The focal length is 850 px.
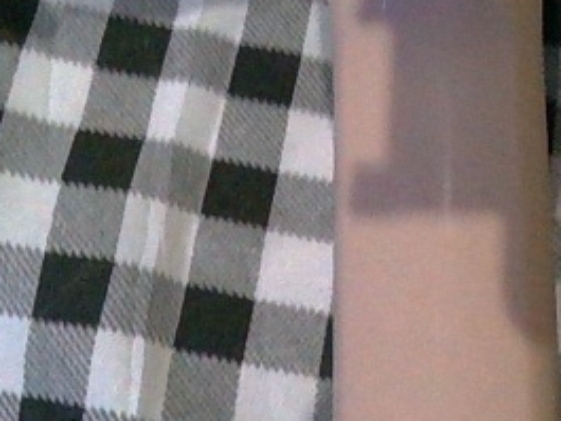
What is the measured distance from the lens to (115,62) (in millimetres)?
132

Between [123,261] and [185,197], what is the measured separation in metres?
0.013

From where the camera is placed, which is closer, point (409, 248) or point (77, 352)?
point (409, 248)

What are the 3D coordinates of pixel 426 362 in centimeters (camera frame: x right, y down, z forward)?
(1.5, 1.5, 8.3)

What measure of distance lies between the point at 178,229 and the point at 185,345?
0.017 meters

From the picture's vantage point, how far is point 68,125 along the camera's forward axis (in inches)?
5.06

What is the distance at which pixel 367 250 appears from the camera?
9.2 centimetres

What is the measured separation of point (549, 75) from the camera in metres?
0.134

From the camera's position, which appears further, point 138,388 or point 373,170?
point 138,388

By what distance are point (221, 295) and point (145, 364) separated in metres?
0.014

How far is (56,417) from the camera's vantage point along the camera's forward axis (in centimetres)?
11.6

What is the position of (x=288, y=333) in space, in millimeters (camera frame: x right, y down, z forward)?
(1, 18, 120)

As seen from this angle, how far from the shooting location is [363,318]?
3.51 inches

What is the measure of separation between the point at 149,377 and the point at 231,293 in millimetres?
17

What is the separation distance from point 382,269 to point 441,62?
0.082 feet

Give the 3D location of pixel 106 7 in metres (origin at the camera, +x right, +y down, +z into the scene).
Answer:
(-0.026, -0.031, 0.135)

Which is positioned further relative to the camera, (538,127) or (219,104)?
(219,104)

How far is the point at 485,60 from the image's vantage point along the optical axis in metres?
0.096

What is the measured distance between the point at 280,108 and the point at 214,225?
0.82 inches

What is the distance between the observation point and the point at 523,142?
0.310ft

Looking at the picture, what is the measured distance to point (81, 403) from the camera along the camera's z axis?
4.58 inches
